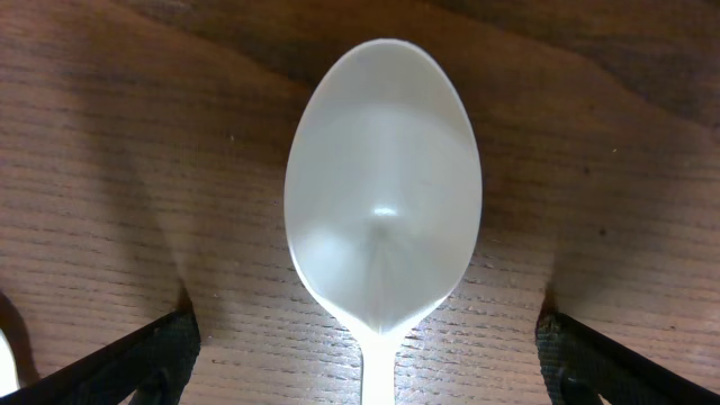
The separation between the fingertips and the white handle near <378, 359> measures 0.9cm.
For a straight-on approach to the white utensil near <384, 181>, shift the end effector 0.5cm to the right and 4.6cm up.
